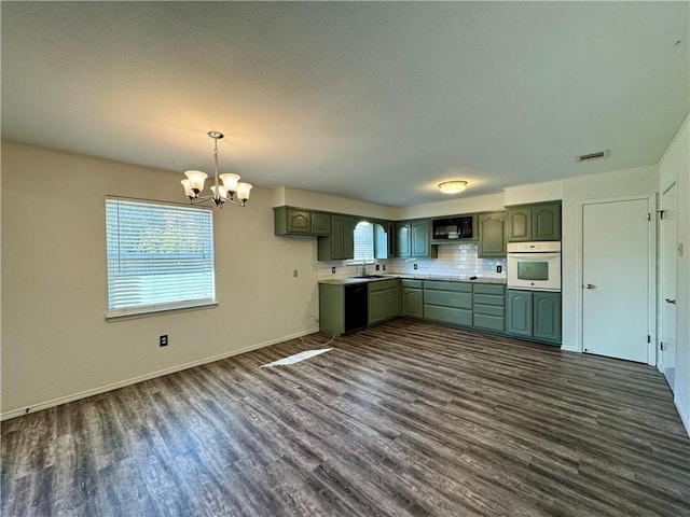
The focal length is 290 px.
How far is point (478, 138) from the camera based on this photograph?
2551 millimetres

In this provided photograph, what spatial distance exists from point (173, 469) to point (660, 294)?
510 centimetres

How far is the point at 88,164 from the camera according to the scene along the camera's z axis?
2.91 meters

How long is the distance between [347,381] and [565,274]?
3371 mm

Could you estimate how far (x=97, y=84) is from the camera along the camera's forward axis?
5.56ft

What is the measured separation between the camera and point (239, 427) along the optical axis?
7.72 feet

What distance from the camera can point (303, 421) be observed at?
2.42 m

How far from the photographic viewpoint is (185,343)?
3590mm

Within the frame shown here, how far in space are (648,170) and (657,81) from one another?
247 centimetres

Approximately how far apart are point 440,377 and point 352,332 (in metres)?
2.03

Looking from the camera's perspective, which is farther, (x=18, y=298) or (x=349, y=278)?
(x=349, y=278)

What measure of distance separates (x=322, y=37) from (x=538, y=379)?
144 inches

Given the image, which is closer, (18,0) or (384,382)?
(18,0)

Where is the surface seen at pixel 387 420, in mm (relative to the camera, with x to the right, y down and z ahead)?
(357, 1360, 2412)

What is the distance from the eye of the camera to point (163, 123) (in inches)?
86.5

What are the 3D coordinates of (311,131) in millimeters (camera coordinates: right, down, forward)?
(-282, -1054, 2393)

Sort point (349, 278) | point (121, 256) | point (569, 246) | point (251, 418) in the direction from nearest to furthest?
point (251, 418), point (121, 256), point (569, 246), point (349, 278)

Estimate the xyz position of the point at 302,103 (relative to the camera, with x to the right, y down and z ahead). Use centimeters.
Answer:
(-29, -105, 194)

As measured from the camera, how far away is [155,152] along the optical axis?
280cm

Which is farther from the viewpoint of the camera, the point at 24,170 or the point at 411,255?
the point at 411,255

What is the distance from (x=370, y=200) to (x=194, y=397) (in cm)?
421

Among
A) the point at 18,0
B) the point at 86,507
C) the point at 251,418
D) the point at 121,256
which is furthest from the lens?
the point at 121,256

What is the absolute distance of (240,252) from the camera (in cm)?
411
